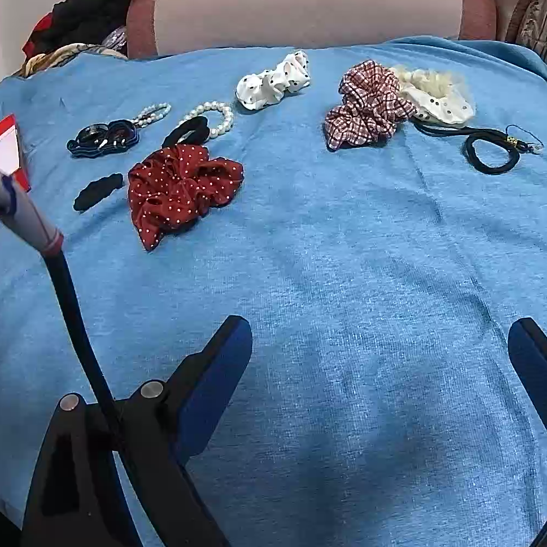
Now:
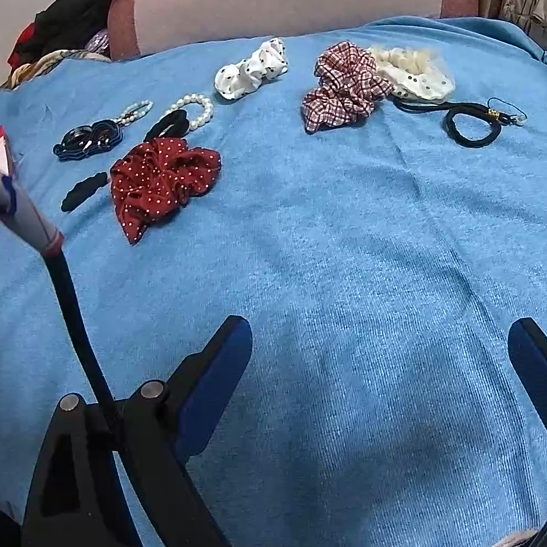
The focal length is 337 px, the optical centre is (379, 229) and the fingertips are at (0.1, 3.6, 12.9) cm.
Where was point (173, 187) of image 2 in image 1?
[195, 197]
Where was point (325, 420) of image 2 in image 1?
[348, 439]
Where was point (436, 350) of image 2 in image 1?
[455, 374]
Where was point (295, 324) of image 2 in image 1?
[318, 344]
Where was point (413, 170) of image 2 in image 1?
[434, 194]
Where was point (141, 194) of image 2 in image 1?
[161, 201]
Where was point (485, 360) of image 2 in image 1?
[501, 385]
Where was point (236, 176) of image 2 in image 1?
[258, 189]
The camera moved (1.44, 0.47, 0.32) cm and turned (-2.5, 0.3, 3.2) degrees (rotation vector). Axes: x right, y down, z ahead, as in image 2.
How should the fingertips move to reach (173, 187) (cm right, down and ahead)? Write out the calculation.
Match in image 1: (195, 197)
Lens distortion: too large to triangulate
Depth by eye ≈ 20.8 cm
Right of the camera ≈ -14.8 cm
Down from the camera ≈ -3.0 cm
From the fingertips = (right, down, depth) − fingertips = (-14.8, -3.0, 20.8) − (0.1, 3.6, 12.9) = (-14.9, -6.6, 7.9) cm
If I closed now, would that point be between the fingertips? no
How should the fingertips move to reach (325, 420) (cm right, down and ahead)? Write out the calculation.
Match in image 1: (348, 439)
Lens distortion: too large to triangulate
Depth by eye ≈ 14.2 cm
Right of the camera ≈ -2.6 cm
Down from the camera ≈ 9.2 cm
From the fingertips = (right, down, depth) − fingertips = (-2.6, 9.2, 14.2) − (0.1, 3.6, 12.9) = (-2.7, 5.6, 1.3) cm
If I closed now, would that point be between the fingertips? no
